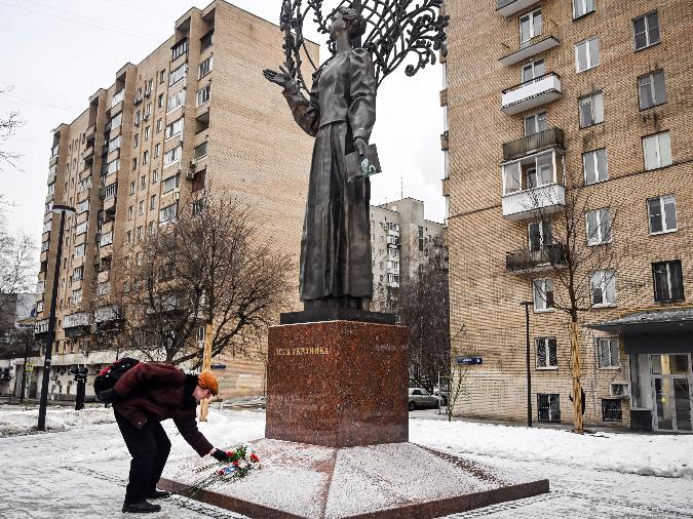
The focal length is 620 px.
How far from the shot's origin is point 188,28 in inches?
2002

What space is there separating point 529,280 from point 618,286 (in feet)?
13.7

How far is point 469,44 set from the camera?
109 feet

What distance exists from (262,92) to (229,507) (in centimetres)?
4704

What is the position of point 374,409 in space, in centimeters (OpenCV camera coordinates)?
(33, 176, 726)

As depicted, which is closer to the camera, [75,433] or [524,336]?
[75,433]

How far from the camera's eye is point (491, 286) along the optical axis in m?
30.1

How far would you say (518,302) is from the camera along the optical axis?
94.7 ft

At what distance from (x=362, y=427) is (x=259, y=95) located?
4585cm

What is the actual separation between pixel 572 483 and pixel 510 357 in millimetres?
20726

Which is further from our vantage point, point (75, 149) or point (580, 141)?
point (75, 149)

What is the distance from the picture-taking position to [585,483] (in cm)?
864

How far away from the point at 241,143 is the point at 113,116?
1886 cm

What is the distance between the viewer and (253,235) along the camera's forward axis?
40996mm

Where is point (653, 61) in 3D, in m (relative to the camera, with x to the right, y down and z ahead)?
(12.83, -8.30, 25.66)

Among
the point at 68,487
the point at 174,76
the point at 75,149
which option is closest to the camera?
the point at 68,487

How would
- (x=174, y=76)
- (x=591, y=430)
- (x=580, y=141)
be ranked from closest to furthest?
(x=591, y=430) → (x=580, y=141) → (x=174, y=76)

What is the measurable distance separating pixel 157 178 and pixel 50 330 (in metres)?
31.4

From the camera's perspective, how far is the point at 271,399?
7.74 meters

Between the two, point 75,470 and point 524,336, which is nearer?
point 75,470

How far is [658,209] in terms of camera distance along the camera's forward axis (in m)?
24.9

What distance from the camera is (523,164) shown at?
97.0 ft

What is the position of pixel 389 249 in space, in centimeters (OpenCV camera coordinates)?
(540, -122, 7744)
